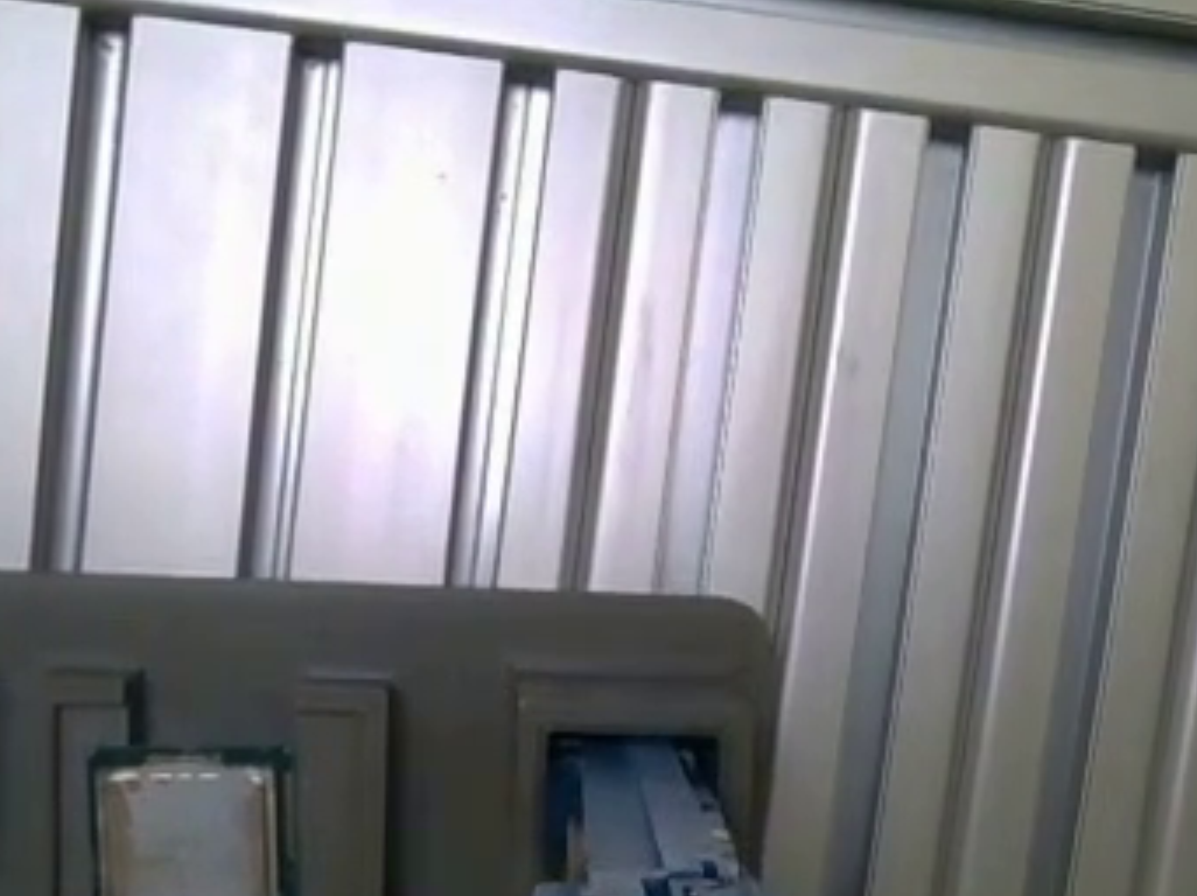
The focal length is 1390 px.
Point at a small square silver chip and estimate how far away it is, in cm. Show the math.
Pixel: (190, 841)
Opposite edges: (96, 855), (288, 855)
Span in pixels = 288 - 96 = 192 px
Physical span ≈ 3.4 cm
Distance = focal length · physical span / span in pixels = 1390 · 3.4 / 192 = 24.6 cm
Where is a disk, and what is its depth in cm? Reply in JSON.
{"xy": [645, 810], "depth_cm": 19.7}
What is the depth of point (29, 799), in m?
0.253
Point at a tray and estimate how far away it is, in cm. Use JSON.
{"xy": [386, 645], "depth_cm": 25.6}
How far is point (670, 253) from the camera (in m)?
0.259
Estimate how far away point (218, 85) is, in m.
0.253
